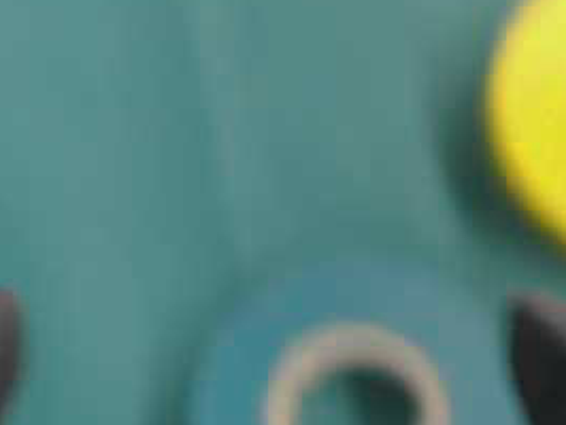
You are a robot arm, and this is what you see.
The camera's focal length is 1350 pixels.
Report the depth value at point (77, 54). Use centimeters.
around 32.9 cm
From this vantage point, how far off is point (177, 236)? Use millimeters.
around 317 mm
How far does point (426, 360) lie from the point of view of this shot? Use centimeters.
around 29.5 cm
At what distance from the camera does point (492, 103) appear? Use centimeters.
around 31.5 cm
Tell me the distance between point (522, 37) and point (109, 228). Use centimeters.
around 10.6 cm
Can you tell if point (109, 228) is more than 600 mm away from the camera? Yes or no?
no
